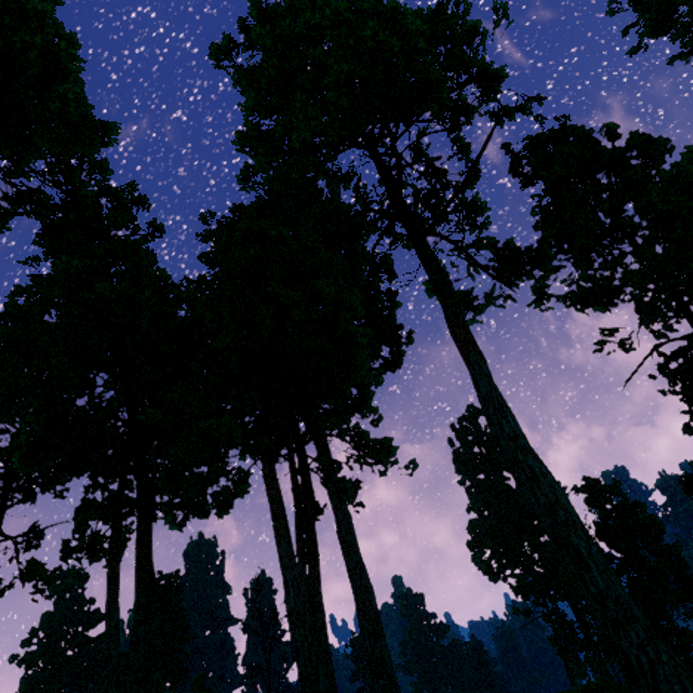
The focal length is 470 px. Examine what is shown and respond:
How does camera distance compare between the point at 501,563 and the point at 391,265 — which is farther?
the point at 501,563

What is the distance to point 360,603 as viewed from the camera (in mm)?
21759

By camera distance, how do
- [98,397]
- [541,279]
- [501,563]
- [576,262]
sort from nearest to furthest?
[98,397], [541,279], [576,262], [501,563]

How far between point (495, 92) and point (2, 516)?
36927mm

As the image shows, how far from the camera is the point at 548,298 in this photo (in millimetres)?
24742

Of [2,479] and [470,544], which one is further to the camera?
[470,544]

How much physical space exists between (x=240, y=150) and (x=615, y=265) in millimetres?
21821

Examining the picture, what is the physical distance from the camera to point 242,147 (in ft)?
73.5

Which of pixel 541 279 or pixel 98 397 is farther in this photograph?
pixel 541 279

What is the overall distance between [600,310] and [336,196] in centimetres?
2114

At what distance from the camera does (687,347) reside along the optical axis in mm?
35579

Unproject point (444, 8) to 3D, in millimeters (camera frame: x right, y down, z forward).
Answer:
(4362, -14755, 20398)

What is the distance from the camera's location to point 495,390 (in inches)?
654

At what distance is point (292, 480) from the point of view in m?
32.3

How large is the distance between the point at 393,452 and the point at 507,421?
4871 mm

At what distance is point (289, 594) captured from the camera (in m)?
12.0

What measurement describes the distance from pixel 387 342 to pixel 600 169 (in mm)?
17415

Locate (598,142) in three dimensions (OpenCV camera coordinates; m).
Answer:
(16.85, -13.51, 30.84)

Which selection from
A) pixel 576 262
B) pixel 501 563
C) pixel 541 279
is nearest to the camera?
pixel 541 279

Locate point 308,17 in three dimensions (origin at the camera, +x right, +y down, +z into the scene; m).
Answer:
(-1.89, -17.29, 24.76)

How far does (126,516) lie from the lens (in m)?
28.4

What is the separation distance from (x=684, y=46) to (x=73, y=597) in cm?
9767

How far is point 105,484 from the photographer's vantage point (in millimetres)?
41279
